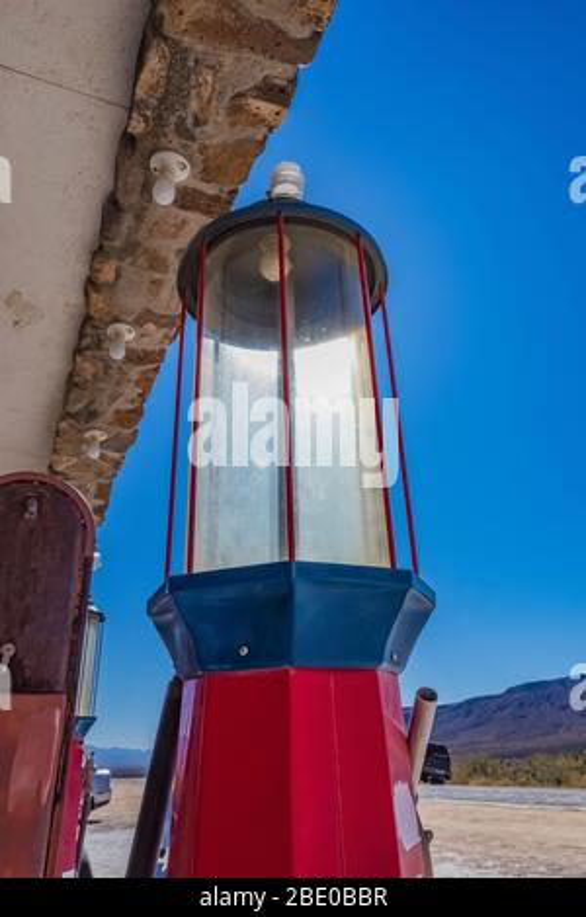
The span of the old gas pump at [290, 562] from edge to edge is 1.7ft.
The estimated width of the gas pump glass globe at [313, 400] is 1.4ft.
The estimated width of the pump base at [293, 777] is 1.5ft.
